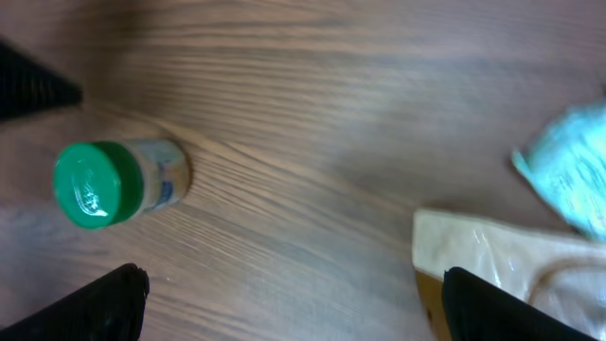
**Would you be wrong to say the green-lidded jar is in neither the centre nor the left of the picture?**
yes

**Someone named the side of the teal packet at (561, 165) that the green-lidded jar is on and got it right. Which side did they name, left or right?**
left

